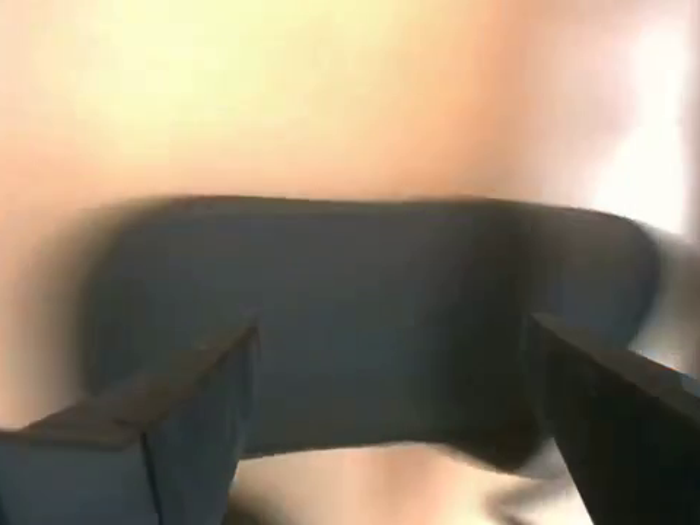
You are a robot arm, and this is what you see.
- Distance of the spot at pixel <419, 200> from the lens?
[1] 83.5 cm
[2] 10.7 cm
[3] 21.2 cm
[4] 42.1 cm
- 3
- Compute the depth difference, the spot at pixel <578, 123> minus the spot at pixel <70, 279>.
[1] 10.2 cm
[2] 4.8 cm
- 1
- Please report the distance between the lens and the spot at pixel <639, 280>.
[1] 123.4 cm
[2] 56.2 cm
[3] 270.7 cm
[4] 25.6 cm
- 4
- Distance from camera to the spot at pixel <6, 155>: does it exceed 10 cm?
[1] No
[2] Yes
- 2
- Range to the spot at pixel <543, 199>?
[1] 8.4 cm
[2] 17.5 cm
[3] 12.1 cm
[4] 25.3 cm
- 4
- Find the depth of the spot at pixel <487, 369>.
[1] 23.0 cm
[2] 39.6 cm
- 1
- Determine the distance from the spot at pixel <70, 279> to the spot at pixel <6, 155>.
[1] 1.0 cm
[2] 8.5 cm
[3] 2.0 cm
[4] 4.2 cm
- 4
